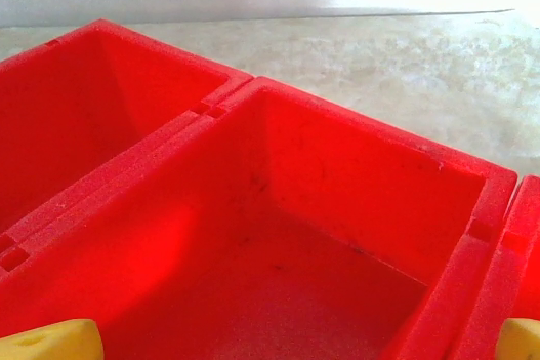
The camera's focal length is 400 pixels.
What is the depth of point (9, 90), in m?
0.205
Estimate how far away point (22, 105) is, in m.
0.213
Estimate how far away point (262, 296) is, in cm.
19.4
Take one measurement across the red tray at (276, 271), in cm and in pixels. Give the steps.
Physical size ≈ 12.3 cm
Opposite edges: (64, 211), (443, 354)
Size in pixels = √((443 - 64)² + (354 - 211)²) = 405 px
